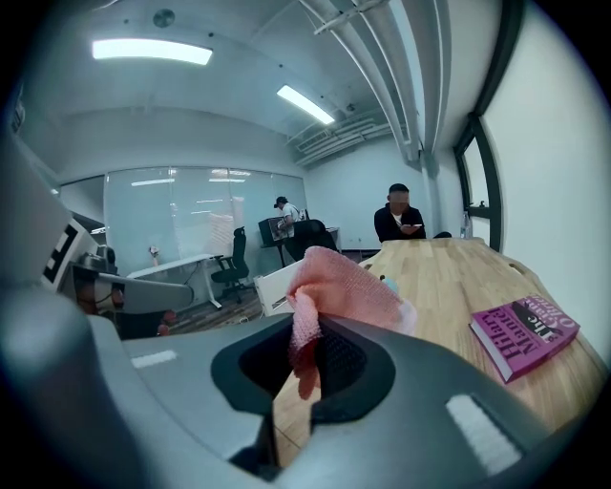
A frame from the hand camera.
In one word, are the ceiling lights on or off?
On

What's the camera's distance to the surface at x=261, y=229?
9.1 feet

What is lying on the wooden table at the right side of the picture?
A purple book

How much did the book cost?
I can't tell the book's price from this photo.

